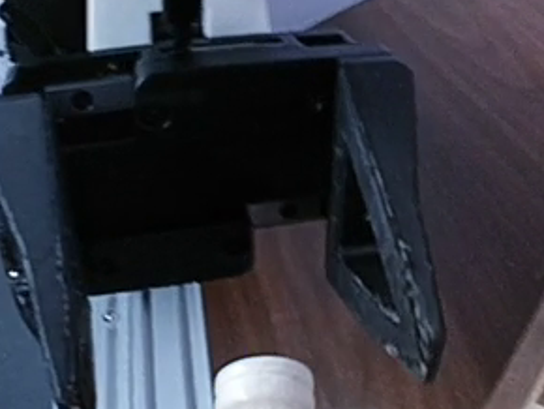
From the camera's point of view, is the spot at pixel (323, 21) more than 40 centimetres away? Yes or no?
yes

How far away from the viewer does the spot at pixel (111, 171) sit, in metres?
approximately 0.171 metres

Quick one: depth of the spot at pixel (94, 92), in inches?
approximately 6.5 inches

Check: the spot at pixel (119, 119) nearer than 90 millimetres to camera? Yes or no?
no

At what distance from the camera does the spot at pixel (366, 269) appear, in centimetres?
approximately 16.1 centimetres

